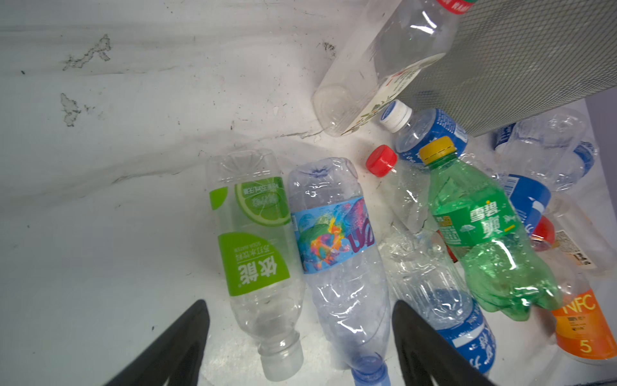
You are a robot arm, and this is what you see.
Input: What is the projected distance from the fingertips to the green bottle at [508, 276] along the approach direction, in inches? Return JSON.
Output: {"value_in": 2.8}
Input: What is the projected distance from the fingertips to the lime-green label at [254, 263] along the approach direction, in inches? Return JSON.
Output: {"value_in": 2.2}
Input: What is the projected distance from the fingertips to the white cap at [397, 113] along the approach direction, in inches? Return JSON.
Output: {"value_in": 7.6}
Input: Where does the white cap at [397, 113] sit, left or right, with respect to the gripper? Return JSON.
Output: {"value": "right"}
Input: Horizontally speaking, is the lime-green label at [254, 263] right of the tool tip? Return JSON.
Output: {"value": false}
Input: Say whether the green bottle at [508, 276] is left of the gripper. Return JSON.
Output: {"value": false}
